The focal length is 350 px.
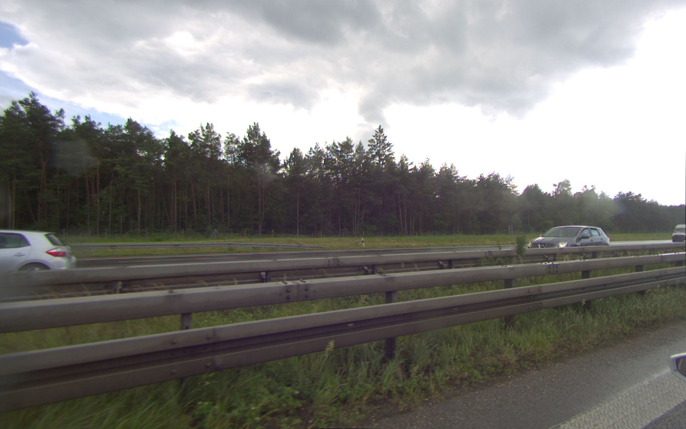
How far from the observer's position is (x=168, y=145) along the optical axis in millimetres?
40726

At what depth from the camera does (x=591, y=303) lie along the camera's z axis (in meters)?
5.68

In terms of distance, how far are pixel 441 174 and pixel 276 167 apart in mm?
33394

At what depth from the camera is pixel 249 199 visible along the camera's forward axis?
48.7 metres

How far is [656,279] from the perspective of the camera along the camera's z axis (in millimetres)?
7232

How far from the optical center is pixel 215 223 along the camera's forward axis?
4745 cm

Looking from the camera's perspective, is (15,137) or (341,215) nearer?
(15,137)

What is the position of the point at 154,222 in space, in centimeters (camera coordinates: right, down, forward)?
(-2466, 66, 4535)

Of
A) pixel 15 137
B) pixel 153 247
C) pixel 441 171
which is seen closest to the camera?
pixel 153 247

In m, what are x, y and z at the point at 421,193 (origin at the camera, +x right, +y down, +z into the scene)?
(13.08, -3.98, 60.73)

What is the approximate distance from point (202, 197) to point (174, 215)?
10153 millimetres

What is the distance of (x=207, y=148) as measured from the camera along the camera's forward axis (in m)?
48.6

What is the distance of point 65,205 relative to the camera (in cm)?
3896

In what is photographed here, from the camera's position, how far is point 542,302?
526 centimetres

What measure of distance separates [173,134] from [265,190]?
18259 mm

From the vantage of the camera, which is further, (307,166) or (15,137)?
(307,166)

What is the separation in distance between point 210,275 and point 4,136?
150ft

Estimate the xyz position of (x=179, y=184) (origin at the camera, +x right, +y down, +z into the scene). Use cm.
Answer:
(-2117, -402, 4490)

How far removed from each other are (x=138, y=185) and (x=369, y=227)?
3327cm

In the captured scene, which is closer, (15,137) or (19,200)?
(15,137)

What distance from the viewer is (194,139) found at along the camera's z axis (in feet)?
148

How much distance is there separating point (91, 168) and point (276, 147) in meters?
20.8

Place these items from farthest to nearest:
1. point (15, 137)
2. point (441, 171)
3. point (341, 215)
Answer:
point (441, 171)
point (341, 215)
point (15, 137)
